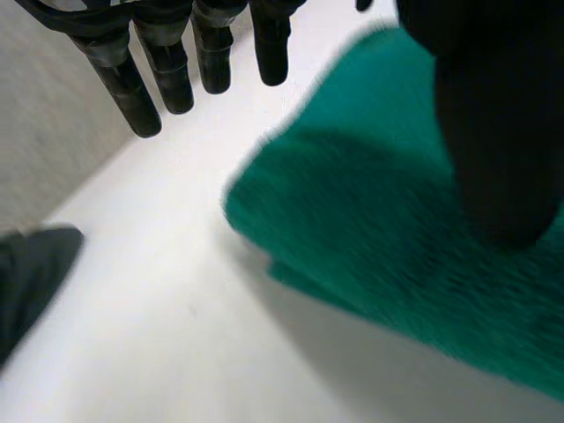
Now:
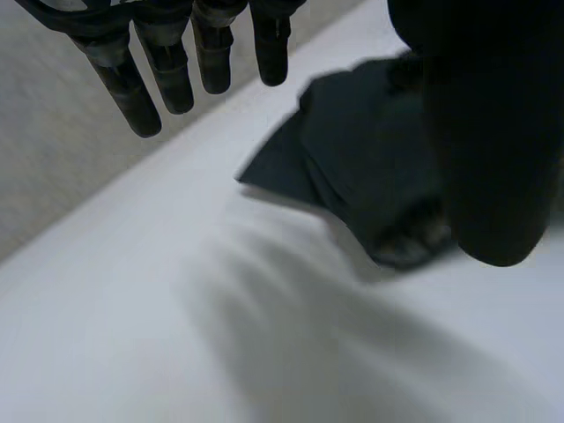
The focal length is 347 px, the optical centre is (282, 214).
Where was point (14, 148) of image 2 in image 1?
[7, 135]
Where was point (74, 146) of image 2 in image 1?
[66, 128]
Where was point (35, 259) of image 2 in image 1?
hidden
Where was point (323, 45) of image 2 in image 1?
out of view
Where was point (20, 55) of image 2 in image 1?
out of view
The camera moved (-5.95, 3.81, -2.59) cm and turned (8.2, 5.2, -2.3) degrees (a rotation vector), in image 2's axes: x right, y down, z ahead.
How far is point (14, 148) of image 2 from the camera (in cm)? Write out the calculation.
In image 1: (7, 135)
Lens distortion: small
With the camera's turn undone = (7, 135) rotated by (-8.2, -5.2, 2.3) degrees = (-38, 170)
Shift in x = -38 - 14 = -52 px
Pixels from centre = -38 - 282 = -320 px
Depth = (focal length * move right - pixels from centre * move ahead) / shift = (347 * (-5.95) - (-320) * (-2.59)) / (-52) = (-2064.65 - 828.8) / (-52) = -2893.45 / (-52) = 55.6 cm
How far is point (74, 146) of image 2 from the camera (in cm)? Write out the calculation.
In image 1: (66, 128)
Lens distortion: small
With the camera's turn undone = (66, 128) rotated by (-8.2, -5.2, 2.3) degrees = (29, 166)
Shift in x = 29 - 74 = -45 px
Pixels from centre = 29 - 282 = -253 px
Depth = (focal length * move right - pixels from centre * move ahead) / shift = (347 * (-5.95) - (-253) * (-2.59)) / (-45) = (-2064.65 - 655.27) / (-45) = -2719.92 / (-45) = 60.4 cm
